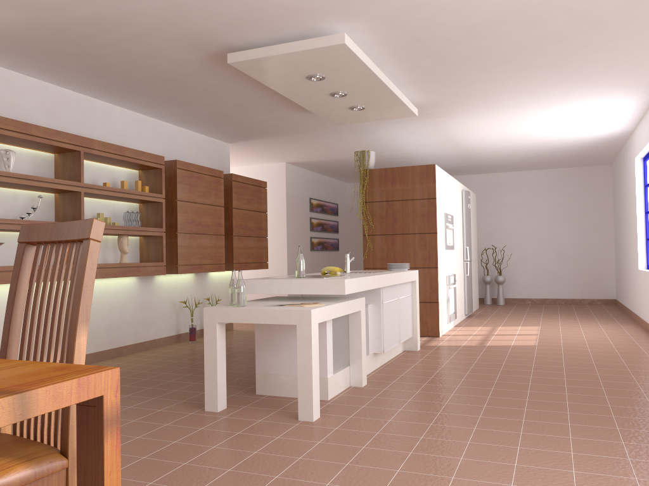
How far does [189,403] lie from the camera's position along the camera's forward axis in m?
3.70

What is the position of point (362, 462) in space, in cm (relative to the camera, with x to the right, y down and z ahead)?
(18, 101, 258)

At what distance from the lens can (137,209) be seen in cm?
574

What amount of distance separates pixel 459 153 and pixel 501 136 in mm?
1230

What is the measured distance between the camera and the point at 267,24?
12.2 feet

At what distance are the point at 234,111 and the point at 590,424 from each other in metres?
4.40

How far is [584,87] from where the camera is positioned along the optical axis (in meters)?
5.27

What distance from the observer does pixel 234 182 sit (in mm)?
6933

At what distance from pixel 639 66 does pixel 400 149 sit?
377 centimetres

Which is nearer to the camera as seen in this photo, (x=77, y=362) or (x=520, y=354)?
(x=77, y=362)

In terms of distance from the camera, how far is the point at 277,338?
12.7ft

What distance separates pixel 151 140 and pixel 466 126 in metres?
3.67

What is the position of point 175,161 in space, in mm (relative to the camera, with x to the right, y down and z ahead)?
(-1564, -853, 5888)

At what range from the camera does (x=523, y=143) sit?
26.0 ft

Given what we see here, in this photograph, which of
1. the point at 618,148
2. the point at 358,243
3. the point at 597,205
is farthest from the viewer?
the point at 358,243

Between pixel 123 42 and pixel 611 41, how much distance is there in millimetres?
3540

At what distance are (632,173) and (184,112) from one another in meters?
5.81

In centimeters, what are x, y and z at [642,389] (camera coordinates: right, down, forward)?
(217, 100, 384)

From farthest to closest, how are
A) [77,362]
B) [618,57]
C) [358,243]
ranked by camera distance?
1. [358,243]
2. [618,57]
3. [77,362]

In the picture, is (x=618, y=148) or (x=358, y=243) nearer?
(x=618, y=148)

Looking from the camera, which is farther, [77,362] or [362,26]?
[362,26]

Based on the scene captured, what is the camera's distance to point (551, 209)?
10396 millimetres

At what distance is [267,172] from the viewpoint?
30.4 feet
